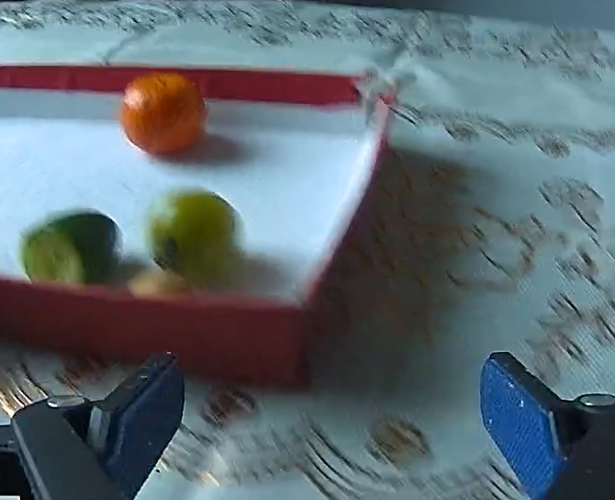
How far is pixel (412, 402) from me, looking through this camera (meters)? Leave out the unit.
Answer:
0.209
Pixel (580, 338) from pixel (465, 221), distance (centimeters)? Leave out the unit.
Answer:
8.5
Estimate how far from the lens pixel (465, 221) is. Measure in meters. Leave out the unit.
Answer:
0.297
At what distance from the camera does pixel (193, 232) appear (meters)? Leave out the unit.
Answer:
0.254
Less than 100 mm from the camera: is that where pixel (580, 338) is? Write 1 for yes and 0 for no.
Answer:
0
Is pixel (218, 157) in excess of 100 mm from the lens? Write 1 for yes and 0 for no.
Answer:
1
